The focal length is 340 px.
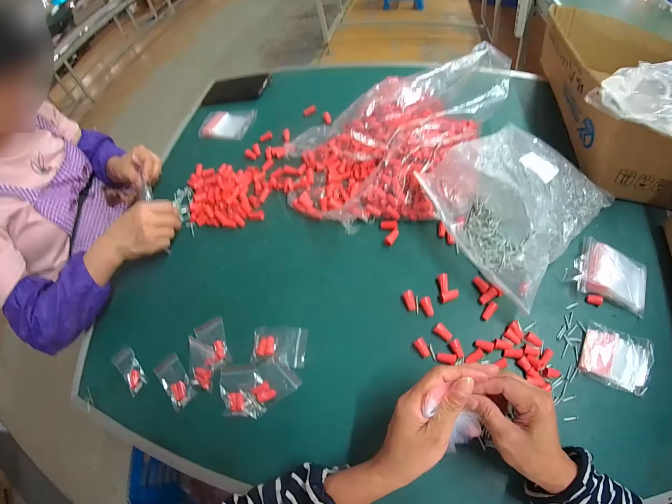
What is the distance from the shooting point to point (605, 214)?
371 millimetres

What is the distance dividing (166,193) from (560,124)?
74.4 cm

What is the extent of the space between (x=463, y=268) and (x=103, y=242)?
19.64 inches

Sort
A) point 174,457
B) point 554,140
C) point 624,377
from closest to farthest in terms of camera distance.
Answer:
point 624,377
point 174,457
point 554,140

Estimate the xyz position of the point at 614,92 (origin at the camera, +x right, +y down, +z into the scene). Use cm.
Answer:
(36.4, -21.6, 29.1)

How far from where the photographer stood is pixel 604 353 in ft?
0.963

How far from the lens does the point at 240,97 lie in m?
0.659

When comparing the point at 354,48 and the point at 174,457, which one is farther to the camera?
the point at 354,48

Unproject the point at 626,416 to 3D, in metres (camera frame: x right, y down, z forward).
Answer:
(0.352, 0.205, 0.257)

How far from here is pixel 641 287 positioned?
31.0cm

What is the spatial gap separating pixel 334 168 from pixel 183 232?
269 millimetres

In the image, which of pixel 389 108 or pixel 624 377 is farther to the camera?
pixel 389 108

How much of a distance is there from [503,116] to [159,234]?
586 millimetres

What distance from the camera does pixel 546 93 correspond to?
52.5 centimetres

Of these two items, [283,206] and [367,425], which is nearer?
[367,425]

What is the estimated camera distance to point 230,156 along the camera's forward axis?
0.568 m

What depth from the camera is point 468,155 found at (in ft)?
1.241

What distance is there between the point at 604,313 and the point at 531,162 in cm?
22.6

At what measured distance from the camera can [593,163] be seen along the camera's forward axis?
1.244 ft

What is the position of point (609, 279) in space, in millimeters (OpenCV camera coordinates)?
(346, 35, 321)

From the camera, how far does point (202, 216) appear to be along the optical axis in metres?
0.512

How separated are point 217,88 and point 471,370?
2.438 feet

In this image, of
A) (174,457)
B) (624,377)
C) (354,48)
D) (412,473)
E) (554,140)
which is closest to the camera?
(412,473)
